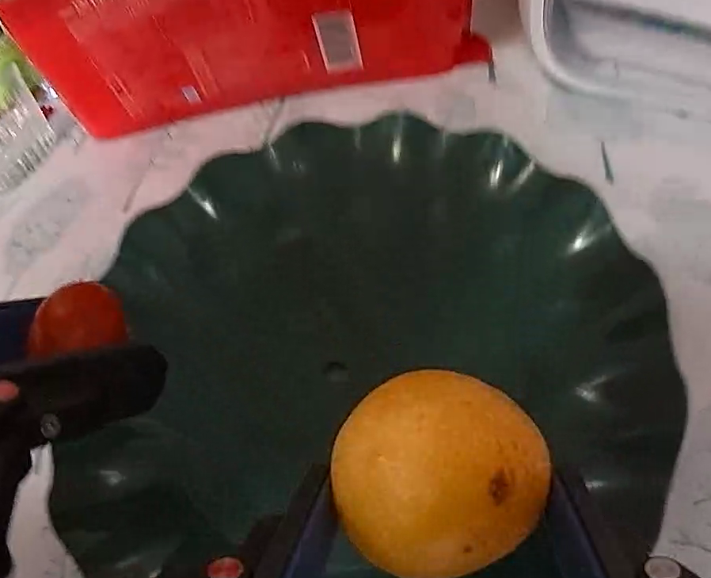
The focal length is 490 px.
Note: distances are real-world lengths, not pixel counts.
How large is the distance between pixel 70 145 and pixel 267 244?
0.861 ft

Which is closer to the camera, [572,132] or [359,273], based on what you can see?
[359,273]

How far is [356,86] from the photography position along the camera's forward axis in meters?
0.29

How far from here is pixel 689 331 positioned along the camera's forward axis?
6.25 inches

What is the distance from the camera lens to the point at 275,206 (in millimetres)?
218

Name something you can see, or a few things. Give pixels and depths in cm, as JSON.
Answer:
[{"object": "tomato", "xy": [77, 317], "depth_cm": 11.5}, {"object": "yellow-orange round fruit", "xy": [441, 474], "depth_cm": 9.3}]

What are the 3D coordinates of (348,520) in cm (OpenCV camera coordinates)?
(-0.3, 5.2, 10.2)

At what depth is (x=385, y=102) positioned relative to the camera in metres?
0.27

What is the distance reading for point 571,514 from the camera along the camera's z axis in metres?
0.08

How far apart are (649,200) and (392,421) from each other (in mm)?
179

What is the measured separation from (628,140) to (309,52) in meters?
0.19

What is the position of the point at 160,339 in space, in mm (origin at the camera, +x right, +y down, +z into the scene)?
(-84, 19, 196)

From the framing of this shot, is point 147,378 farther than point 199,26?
No

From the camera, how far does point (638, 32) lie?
20.7 cm

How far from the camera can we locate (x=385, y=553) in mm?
97

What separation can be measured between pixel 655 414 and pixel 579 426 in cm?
2.5

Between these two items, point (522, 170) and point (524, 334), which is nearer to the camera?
point (524, 334)

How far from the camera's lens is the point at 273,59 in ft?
0.87
